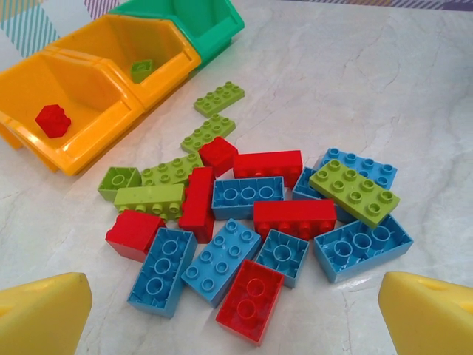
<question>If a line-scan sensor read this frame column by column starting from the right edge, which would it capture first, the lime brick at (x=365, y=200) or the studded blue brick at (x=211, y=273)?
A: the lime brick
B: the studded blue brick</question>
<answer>A</answer>
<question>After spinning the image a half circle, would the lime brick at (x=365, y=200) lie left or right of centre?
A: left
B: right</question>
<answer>A</answer>
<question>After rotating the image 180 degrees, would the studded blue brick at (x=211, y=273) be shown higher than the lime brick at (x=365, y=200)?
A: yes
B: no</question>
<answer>A</answer>
